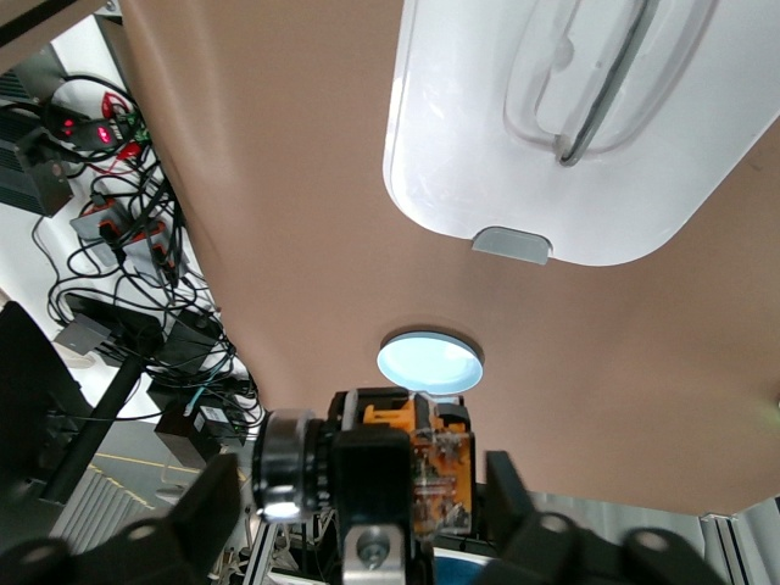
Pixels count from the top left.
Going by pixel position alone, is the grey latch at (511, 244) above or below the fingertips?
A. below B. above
B
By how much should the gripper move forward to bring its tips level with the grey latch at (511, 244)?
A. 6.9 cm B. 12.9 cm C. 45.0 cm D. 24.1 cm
D
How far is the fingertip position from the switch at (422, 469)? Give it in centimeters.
2.1 cm
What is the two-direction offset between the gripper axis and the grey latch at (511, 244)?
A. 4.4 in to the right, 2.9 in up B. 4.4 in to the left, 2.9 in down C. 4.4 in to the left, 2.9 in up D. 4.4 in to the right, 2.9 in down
A
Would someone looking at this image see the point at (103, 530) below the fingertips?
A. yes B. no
A
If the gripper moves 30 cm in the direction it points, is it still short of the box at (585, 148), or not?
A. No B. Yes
A
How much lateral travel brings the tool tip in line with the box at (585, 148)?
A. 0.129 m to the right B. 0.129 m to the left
A
